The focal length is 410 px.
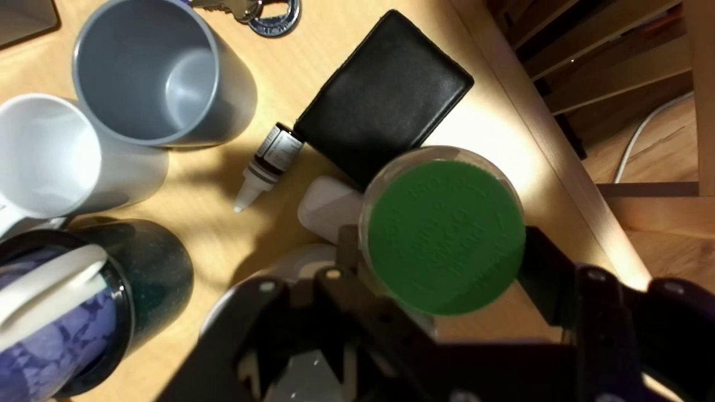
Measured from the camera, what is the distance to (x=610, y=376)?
7.5 cm

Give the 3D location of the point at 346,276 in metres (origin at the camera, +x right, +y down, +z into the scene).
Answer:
(-0.004, 0.022, 0.121)

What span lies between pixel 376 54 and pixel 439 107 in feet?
0.190

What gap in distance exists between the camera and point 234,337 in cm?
9.4

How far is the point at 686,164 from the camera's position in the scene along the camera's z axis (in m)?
1.031

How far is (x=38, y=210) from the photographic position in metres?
0.254

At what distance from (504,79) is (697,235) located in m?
0.167

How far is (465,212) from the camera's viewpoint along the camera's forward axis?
0.510 feet

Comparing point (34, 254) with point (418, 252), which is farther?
point (34, 254)

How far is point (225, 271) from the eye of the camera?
1.091 ft

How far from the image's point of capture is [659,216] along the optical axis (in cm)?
29.6

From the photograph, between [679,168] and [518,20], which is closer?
[518,20]

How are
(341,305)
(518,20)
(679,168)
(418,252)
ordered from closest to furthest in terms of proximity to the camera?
(341,305), (418,252), (518,20), (679,168)

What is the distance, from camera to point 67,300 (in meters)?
0.218

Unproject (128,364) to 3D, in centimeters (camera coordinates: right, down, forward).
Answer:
(-19.5, 13.7, 34.4)

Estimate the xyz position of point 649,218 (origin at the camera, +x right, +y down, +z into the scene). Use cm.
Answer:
(21.6, 1.2, 30.7)

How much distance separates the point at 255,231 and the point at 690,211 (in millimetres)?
307

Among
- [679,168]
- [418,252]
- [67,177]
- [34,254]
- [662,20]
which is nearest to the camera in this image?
[418,252]

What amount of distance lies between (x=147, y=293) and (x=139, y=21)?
0.172 m

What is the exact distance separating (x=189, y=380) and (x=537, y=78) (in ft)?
1.539

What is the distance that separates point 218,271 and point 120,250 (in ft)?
0.285

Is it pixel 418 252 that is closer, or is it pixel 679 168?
pixel 418 252

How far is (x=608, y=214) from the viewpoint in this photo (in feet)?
1.017
